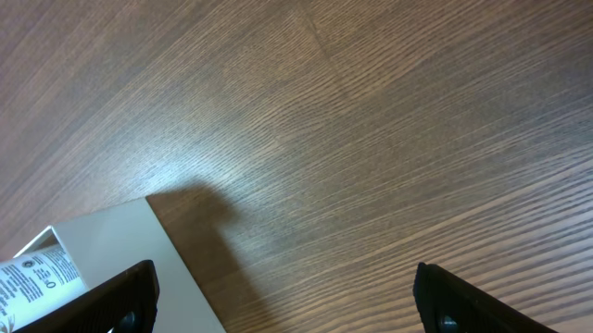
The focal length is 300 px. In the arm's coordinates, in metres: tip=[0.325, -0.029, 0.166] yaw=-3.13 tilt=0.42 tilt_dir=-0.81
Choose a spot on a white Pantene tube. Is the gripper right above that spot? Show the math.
White Pantene tube: at (42, 283)
Spot straight below the gripper: (352, 181)
Error right in the image ≈ -0.232 m
Error up in the image ≈ -0.079 m
Image right, in the arm's axes = (cos(yaw), sin(yaw)) = (cos(-3.13), sin(-3.13)) = (-1.000, -0.012)
Image up, in the arm's axes = (-sin(yaw), cos(yaw)) = (0.012, -1.000)
Move = error right × image right + error up × image up = -0.232 × (-1.000, -0.012) + (-0.079) × (0.012, -1.000) = (0.231, 0.082) m
Target = tip + move = (0.325, -0.029) + (0.231, 0.082) = (0.556, 0.053) m
Distance to move = √(0.231² + 0.082²) = 0.245 m
Lined up (within 0.02 m)? 0.245 ≥ 0.02, so no
